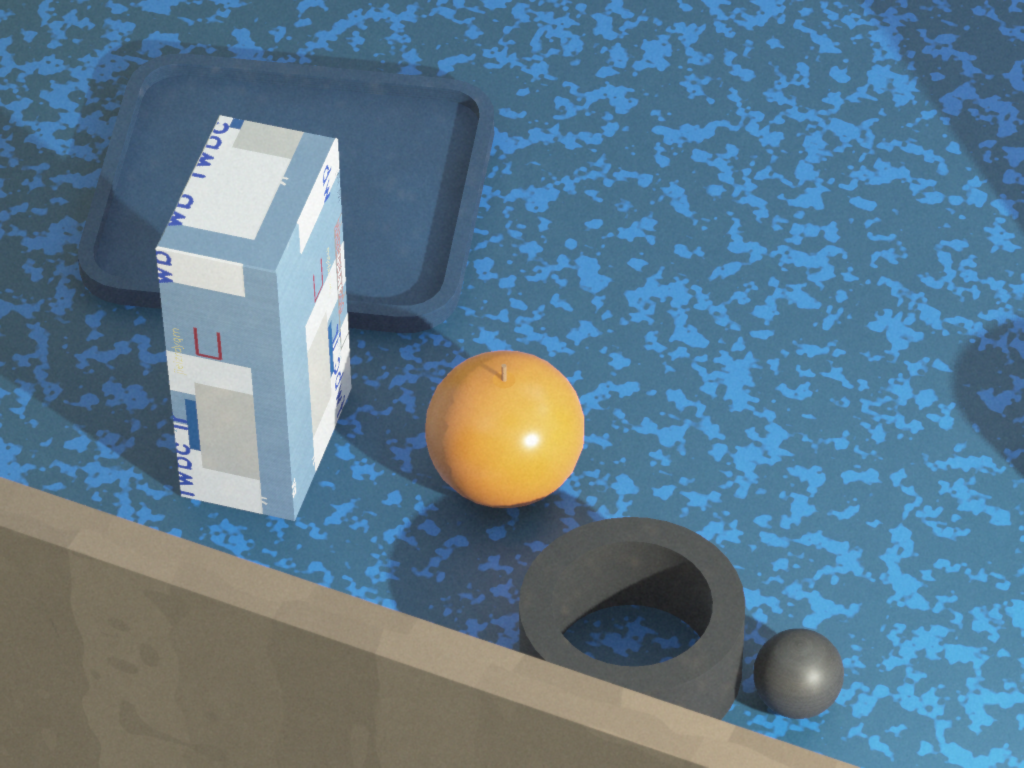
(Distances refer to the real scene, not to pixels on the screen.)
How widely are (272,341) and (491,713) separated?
58.0cm

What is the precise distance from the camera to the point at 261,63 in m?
2.287

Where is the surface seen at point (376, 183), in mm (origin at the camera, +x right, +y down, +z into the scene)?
(-72, -106, 2238)

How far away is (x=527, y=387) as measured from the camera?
2048 millimetres

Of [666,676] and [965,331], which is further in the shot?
[965,331]

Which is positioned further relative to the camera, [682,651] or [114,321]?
[114,321]

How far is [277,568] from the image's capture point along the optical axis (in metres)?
2.065

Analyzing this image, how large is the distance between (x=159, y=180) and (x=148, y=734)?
748mm

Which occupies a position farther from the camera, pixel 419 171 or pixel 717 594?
pixel 419 171

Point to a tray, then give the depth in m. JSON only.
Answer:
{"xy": [385, 171], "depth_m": 2.244}

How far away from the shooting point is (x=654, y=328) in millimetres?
2170

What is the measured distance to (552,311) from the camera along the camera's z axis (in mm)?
2179

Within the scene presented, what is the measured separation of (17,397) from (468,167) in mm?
279

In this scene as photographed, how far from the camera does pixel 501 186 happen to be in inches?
88.19

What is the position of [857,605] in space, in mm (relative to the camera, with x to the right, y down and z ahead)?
(168, 107, 2046)

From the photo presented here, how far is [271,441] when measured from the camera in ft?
6.705

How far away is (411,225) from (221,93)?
0.477ft

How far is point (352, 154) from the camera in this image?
2.253 metres
